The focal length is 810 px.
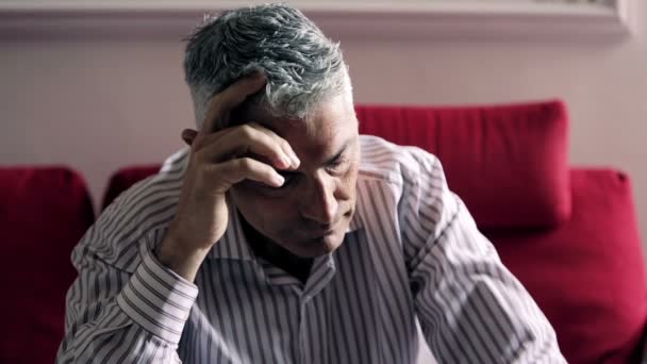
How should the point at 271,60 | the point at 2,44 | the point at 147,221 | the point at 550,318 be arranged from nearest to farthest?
1. the point at 271,60
2. the point at 147,221
3. the point at 550,318
4. the point at 2,44

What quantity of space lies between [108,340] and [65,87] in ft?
3.19

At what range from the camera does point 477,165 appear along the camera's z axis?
1.61m

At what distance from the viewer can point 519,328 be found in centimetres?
116

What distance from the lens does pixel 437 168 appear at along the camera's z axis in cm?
132

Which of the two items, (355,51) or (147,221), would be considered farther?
(355,51)

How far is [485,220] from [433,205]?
39 cm

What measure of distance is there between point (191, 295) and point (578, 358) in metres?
0.86

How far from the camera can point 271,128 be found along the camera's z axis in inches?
40.8

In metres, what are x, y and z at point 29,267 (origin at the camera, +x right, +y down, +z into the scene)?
(-0.59, 0.17, 1.62)

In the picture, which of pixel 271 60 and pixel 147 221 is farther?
pixel 147 221

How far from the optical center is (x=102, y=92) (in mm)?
1926

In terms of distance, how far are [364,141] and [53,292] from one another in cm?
72

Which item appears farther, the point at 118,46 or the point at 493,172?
the point at 118,46

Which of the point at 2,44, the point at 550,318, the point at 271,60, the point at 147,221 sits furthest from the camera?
the point at 2,44

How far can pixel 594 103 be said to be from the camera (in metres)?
1.98

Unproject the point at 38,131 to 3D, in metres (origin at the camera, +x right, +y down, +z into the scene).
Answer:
(-0.69, -0.12, 1.95)

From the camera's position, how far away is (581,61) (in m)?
1.95

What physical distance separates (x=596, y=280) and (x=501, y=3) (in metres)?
0.69

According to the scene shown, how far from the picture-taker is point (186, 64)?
1.11 m

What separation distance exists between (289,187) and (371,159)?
0.28 m

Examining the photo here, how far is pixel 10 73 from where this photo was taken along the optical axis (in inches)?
75.2

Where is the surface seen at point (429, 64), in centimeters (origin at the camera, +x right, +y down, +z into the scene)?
(26, -28, 195)
